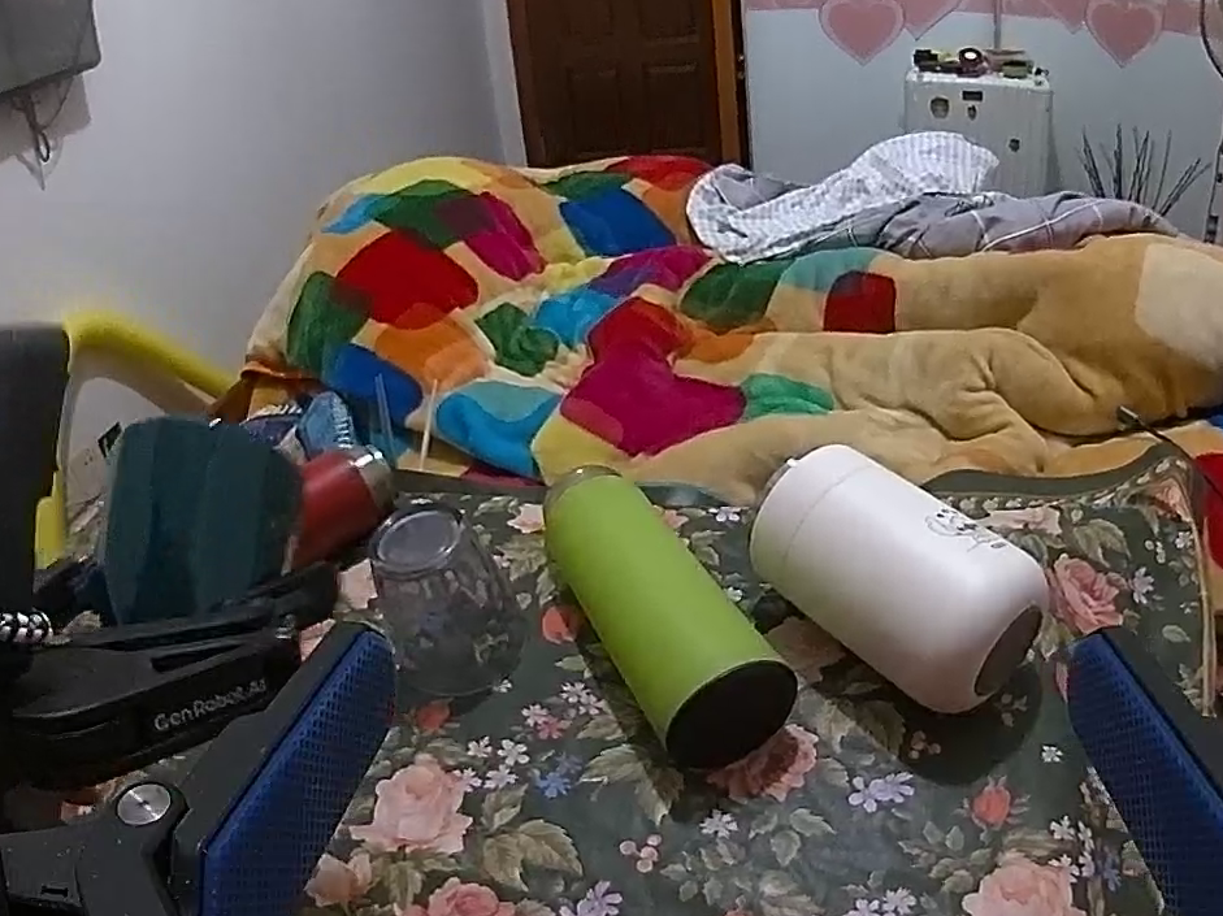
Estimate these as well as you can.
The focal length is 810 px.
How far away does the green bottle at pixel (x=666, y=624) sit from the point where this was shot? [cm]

34.4 cm

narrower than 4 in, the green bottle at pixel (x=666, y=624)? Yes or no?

yes

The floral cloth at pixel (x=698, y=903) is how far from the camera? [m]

0.286 m

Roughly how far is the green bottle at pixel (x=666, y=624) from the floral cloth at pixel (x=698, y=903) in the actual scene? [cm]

12.4 cm

